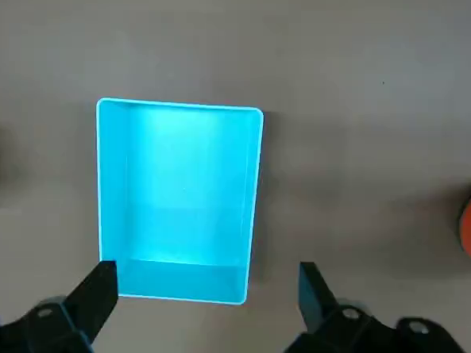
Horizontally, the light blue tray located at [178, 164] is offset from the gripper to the left.
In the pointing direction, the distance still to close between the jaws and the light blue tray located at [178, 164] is 16.0 inches.
